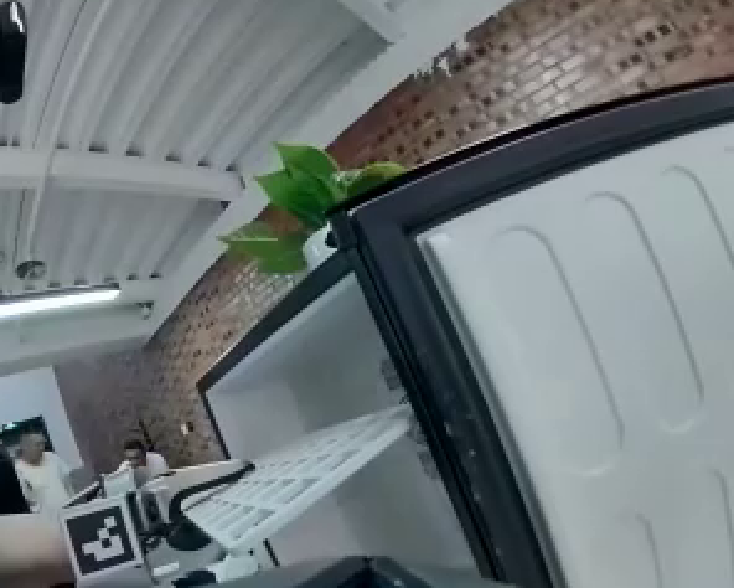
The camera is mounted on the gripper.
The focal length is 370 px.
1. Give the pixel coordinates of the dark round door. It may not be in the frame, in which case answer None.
None
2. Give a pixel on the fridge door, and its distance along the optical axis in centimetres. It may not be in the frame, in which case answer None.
column 703, row 393, 15.9 centimeters
